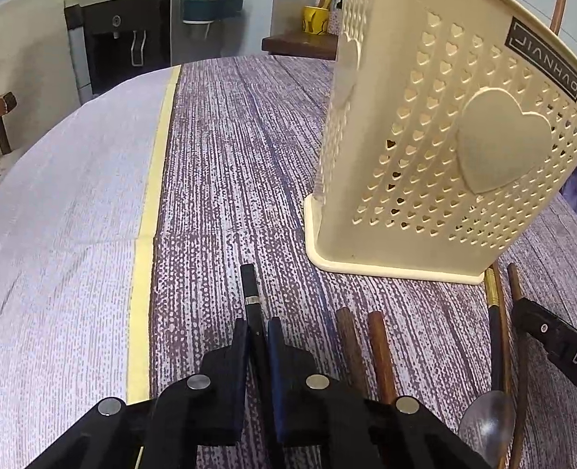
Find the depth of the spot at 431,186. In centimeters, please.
11.4 cm
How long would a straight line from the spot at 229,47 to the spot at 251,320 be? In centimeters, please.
89.3 cm
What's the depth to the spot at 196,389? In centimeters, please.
7.0 cm
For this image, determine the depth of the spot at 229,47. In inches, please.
29.5 in
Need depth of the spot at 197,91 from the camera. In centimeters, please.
29.5 cm
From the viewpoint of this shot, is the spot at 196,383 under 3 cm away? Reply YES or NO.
NO
